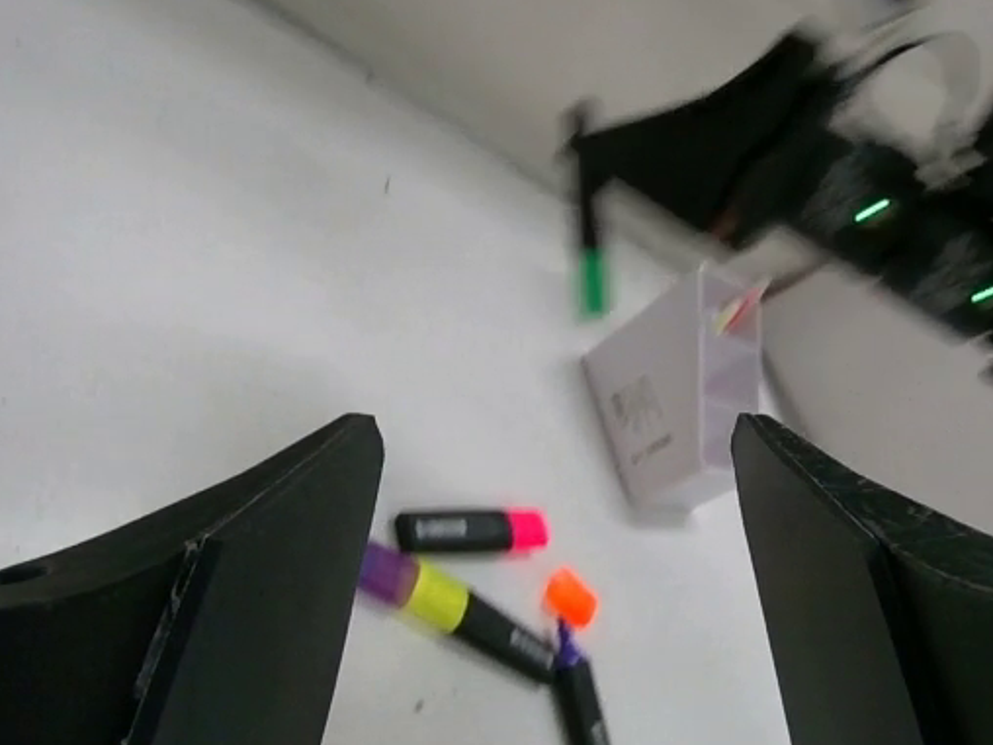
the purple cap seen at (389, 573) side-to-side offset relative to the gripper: left by 9.0 centimetres
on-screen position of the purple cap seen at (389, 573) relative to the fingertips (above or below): below
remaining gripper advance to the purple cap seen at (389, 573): 6.8 centimetres
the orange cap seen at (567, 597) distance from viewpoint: 46.6 centimetres
